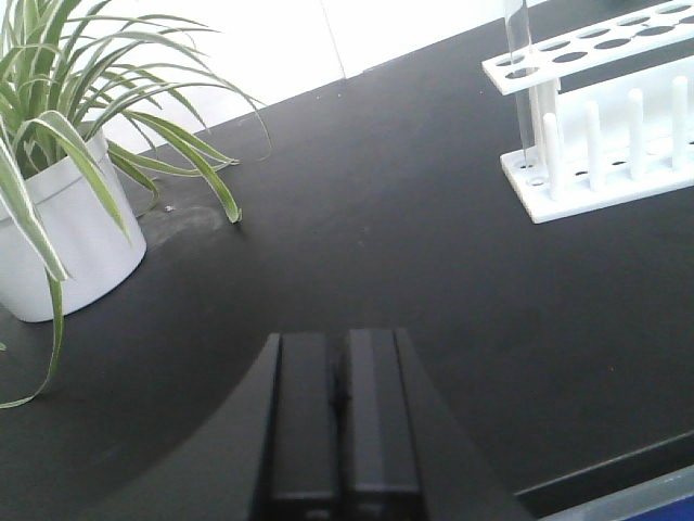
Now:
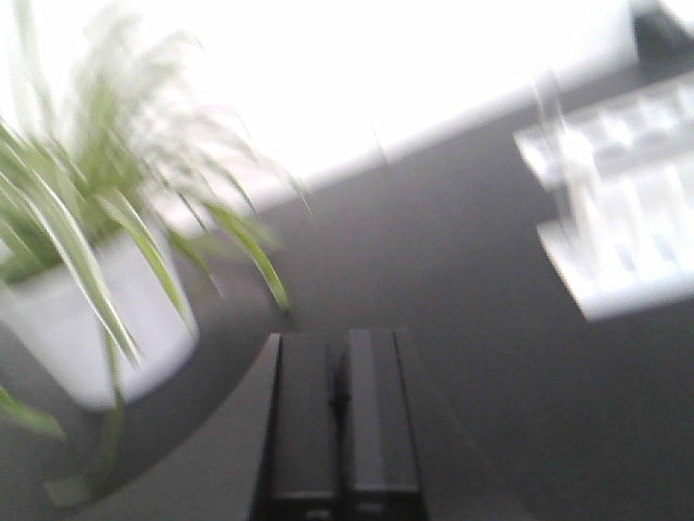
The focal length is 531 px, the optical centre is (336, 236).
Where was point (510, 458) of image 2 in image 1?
[458, 363]
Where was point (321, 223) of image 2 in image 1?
[276, 137]
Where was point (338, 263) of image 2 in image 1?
[293, 178]
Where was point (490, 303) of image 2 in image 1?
[446, 217]
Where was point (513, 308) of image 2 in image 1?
[468, 223]
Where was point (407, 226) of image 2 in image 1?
[364, 141]
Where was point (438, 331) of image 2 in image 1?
[393, 245]
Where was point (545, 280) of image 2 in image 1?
[501, 195]
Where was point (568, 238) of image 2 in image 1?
[526, 154]
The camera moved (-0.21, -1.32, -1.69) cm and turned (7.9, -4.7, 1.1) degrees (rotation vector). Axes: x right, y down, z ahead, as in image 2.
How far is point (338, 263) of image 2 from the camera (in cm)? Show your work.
In image 1: (293, 178)
Lens distortion: small
Without the rotation = (293, 178) rotated by (-7.9, 4.7, -1.1) degrees = (336, 252)
Disparity in y = 252 - 263 = -11 px
Pixels from centre = 252 - 236 = 16 px
Depth = (focal length * move down - pixels from centre * move ahead) / disparity = (531 * (-1.32) - 16 * (-1.69)) / (-11) = (-700.92 - (-27.04)) / (-11) = -673.88 / (-11) = 61.3 cm
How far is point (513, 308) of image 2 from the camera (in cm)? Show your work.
In image 1: (468, 223)
Lens distortion: small
Without the rotation = (468, 223) rotated by (-7.9, 4.7, -1.1) degrees = (517, 294)
Disparity in y = 294 - 308 = -14 px
Pixels from centre = 294 - 236 = 58 px
Depth = (focal length * move down - pixels from centre * move ahead) / disparity = (531 * (-1.32) - 58 * (-1.69)) / (-14) = (-700.92 - (-98.02)) / (-14) = -602.9 / (-14) = 43.1 cm
